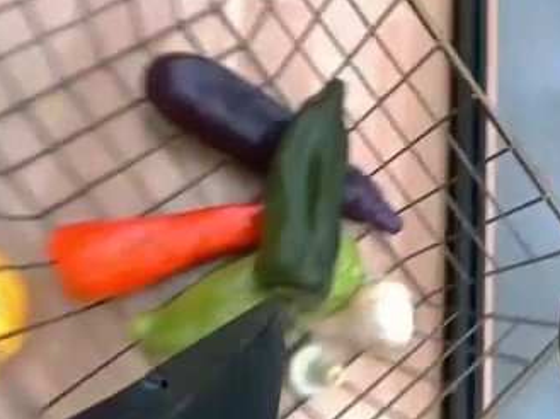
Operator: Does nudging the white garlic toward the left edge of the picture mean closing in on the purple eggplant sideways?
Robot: yes
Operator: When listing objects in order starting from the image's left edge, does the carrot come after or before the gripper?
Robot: before
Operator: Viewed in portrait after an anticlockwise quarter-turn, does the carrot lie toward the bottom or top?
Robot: bottom
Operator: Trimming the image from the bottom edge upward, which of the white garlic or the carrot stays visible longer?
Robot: the carrot
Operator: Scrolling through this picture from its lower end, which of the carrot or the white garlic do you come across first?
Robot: the white garlic
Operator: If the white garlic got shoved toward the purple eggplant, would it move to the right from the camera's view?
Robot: no
